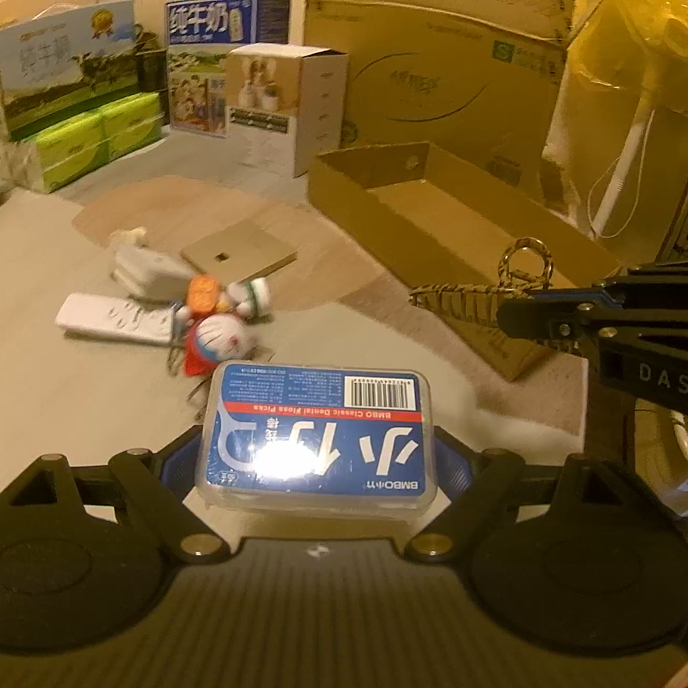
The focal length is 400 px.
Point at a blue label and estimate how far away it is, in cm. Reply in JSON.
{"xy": [318, 429], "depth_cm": 12.9}
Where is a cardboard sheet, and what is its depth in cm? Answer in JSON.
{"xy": [238, 252], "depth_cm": 38.5}
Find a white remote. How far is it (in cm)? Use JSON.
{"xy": [117, 318], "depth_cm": 30.1}
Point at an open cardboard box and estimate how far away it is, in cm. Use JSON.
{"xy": [371, 159], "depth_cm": 49.5}
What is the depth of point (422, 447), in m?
0.126
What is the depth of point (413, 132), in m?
0.531
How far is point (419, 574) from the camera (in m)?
0.053
